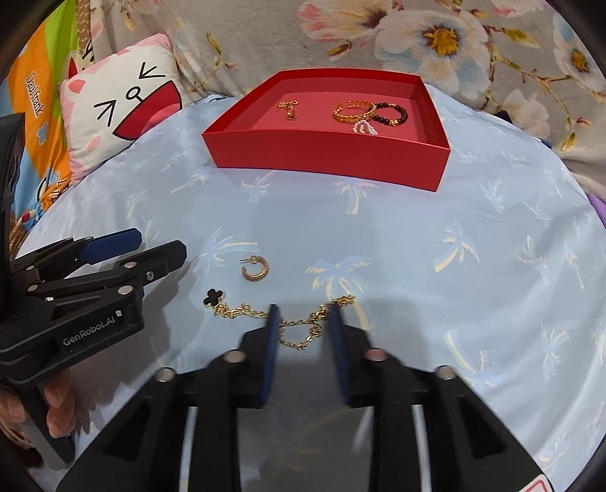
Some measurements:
depth reading for the spot at pixel <347, 344> (centimetres): 8.7
the spot at pixel <318, 335> ↔ the spot at pixel <442, 339> distance (centimetres): 7.1
the spot at pixel <442, 339> distance from viewpoint (centimetres): 10.9
shallower of the spot at pixel <318, 335> and the spot at pixel <219, 259>: spot at pixel <318, 335>
